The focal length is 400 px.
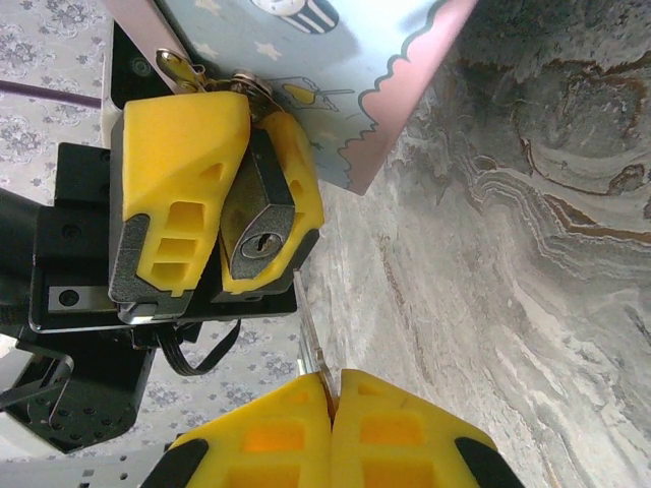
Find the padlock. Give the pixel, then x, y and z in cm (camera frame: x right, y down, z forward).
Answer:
(257, 219), at (-1.7, -0.6, 10.0)

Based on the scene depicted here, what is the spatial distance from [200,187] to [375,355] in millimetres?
216

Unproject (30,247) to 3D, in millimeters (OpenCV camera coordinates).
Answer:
(-140, 1, 186)

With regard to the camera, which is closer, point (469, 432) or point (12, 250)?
point (469, 432)

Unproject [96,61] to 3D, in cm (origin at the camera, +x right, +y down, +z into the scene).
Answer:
(-32.2, -25.5, 54.8)

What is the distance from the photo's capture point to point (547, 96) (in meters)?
0.13

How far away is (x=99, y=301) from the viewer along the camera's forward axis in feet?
0.46

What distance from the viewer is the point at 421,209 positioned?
0.22 metres

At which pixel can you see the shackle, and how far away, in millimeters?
(247,81), 102 millimeters

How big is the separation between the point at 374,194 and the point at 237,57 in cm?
21.8

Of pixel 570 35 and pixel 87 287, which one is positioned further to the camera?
pixel 87 287

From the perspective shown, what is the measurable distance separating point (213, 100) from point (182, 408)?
69.8 cm

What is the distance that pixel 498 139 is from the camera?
0.15 metres

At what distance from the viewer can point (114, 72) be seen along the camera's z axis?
0.15 meters

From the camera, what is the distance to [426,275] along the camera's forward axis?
209 millimetres

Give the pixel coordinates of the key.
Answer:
(310, 336)

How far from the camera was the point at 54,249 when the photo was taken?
0.440 ft

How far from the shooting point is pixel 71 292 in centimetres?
13.9

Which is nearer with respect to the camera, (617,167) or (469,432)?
(469,432)

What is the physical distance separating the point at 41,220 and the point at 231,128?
87 millimetres
